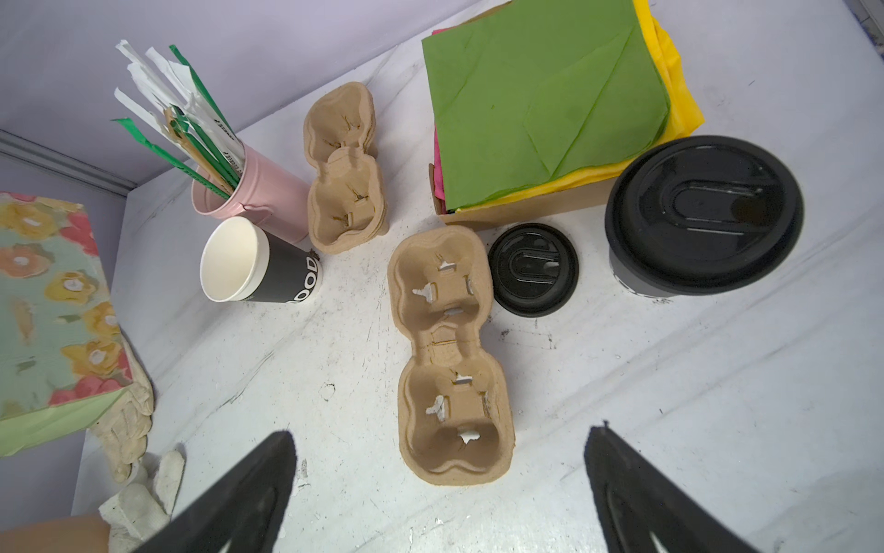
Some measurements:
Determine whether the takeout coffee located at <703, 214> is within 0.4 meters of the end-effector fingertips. Yes
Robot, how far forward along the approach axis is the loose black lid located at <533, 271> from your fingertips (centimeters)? The loose black lid located at <533, 271> is 20.3 centimeters ahead.
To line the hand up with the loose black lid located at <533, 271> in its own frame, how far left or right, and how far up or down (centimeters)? Aligning the claw with the loose black lid located at <533, 271> in the end effector's frame takes 9.6 centimeters right and 4.9 centimeters down.
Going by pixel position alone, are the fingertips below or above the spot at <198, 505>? The fingertips appear above the spot at <198, 505> in the image.
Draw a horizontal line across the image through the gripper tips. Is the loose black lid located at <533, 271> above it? Yes.
